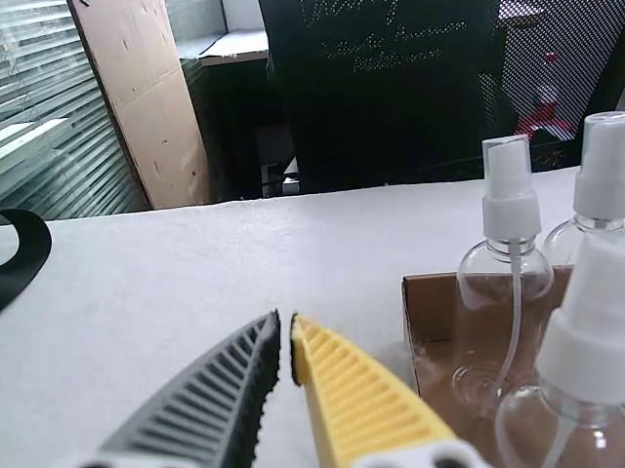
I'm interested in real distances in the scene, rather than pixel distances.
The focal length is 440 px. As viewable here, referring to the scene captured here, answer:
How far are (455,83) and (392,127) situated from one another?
0.317ft

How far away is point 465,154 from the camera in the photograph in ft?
2.08

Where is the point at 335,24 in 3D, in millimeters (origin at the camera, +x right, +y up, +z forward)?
(37, 251, 542)

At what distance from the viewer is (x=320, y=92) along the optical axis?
60.0 cm

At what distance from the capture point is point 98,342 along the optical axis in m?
0.35

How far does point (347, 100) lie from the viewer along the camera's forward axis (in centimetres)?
60.4

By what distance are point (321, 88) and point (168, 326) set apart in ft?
1.26

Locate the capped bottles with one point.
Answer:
[509,282]

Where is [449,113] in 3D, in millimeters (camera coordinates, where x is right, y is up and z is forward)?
(196, 158, 601)

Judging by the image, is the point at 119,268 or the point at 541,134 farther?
the point at 541,134

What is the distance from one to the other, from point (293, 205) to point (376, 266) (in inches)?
5.50

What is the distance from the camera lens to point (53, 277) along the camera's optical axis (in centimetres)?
42.4

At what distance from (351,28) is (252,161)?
4.047 ft

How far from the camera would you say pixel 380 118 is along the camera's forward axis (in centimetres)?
61.3

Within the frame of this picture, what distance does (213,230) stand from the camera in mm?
465

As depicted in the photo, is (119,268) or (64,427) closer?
(64,427)

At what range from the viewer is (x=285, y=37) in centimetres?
55.9

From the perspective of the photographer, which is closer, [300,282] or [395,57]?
[300,282]
